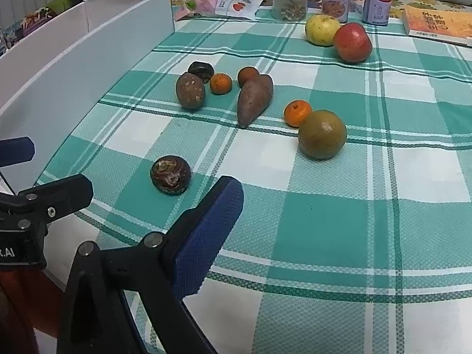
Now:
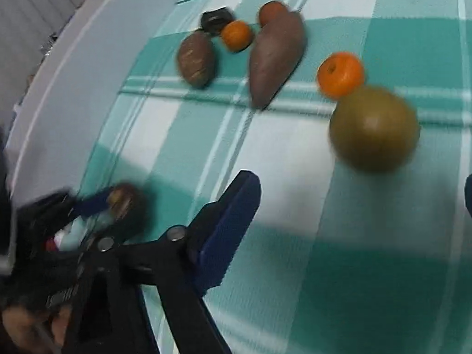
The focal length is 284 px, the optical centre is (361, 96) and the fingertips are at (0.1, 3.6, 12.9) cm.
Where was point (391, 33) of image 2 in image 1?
[324, 98]
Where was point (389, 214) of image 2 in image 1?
[330, 178]
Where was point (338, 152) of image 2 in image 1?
[303, 142]
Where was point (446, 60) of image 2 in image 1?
[357, 113]
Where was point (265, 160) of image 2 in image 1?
[248, 154]
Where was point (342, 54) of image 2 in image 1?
[301, 101]
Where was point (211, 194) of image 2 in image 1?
[206, 174]
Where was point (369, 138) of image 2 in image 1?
[324, 130]
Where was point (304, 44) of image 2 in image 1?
[271, 96]
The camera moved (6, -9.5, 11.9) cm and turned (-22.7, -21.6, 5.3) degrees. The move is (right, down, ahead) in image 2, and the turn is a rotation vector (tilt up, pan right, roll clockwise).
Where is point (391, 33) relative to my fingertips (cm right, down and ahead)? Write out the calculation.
Match in image 1: (324, 98)
Lens distortion: small
With the camera's turn undone = (324, 98) rotated by (22.7, 21.6, -5.3) degrees = (430, -25)
Shift in y = -25 − 33 = -58 px
Pixels from centre = -25 − 96 = -121 px
Depth = (focal length × move down − pixels from centre × move ahead) / shift = (284 × (-9.5) − (-121) × 11.9) / (-58) = (-2698 − (-1439.9)) / (-58) = -1258.1 / (-58) = 21.7 cm
Right of the camera = (x − centre x) × depth / focal length = (391 − 361) × 21.7 / 284 = 2.3 cm
Down from the camera = (y − centre y) × depth / focal length = (33 − 96) × 21.7 / 284 = -4.8 cm
From the fingertips = (right, down, depth) − fingertips = (2.3, -4.8, 21.7) − (0.1, 3.6, 12.9) = (2.2, -8.4, 8.8) cm
Between the fingers? no
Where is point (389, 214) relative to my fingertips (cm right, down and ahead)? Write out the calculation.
Match in image 1: (330, 178)
Lens distortion: small
With the camera's turn undone = (330, 178) rotated by (22.7, 21.6, -5.3) degrees = (442, 60)
Shift in y = 60 − 214 = -154 px
Pixels from centre = 60 − 96 = -36 px
Depth = (focal length × move down − pixels from centre × move ahead) / shift = (284 × (-9.5) − (-36) × 11.9) / (-154) = (-2698 − (-428.4)) / (-154) = -2269.6 / (-154) = 14.7 cm
Right of the camera ≈ 1.6 cm
Down from the camera ≈ 6.5 cm
From the fingertips = (right, down, depth) − fingertips = (1.6, 6.5, 14.7) − (0.1, 3.6, 12.9) = (1.5, 2.9, 1.8) cm
Between the fingers? no
